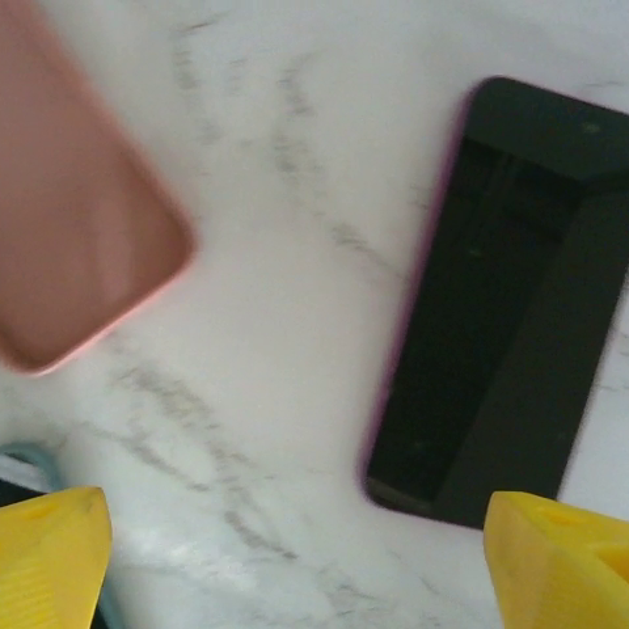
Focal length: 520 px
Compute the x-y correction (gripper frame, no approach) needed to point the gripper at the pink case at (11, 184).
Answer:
left 3.6 inches, up 1.7 inches
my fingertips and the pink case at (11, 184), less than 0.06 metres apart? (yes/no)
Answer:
no
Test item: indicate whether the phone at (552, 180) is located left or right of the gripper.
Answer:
right
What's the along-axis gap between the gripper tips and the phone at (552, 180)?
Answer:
4.0 inches
